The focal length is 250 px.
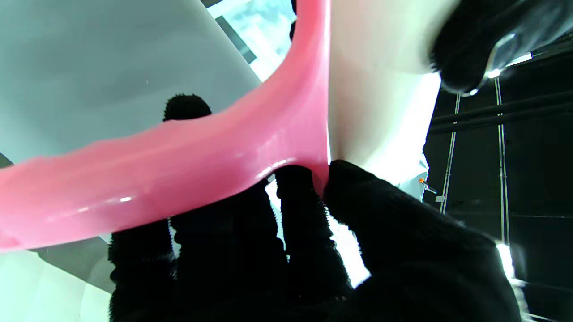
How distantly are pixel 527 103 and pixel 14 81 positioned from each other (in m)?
3.799

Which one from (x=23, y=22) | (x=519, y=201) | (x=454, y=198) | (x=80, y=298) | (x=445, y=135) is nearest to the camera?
(x=23, y=22)

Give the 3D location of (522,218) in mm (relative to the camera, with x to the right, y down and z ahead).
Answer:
(2168, 483, 2146)

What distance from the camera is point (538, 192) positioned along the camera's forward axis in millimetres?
2152

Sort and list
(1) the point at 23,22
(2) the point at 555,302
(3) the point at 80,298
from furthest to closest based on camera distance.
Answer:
(2) the point at 555,302 → (3) the point at 80,298 → (1) the point at 23,22

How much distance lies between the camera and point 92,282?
34.8 centimetres

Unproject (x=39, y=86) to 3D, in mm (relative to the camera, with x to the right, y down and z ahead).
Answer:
(-130, -43, 130)

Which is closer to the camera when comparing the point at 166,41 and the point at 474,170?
the point at 166,41

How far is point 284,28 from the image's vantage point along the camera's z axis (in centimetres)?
72.0

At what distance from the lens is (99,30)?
0.467 ft

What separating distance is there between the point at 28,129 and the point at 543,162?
3.352 metres

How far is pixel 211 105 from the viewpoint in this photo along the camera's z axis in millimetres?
178

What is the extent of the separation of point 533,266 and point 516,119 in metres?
1.526

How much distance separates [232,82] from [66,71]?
98mm

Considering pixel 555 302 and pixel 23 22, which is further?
pixel 555 302

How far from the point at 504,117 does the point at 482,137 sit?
1.007ft

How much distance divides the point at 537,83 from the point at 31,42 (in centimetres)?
399.6

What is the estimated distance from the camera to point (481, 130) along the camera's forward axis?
274.9cm

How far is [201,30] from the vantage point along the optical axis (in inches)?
6.84

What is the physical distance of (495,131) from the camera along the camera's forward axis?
2.652 meters

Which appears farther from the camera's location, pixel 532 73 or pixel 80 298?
pixel 532 73

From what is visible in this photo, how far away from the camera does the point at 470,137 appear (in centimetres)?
277.4

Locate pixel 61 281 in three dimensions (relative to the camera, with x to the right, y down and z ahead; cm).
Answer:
(-30.1, 16.2, 33.2)
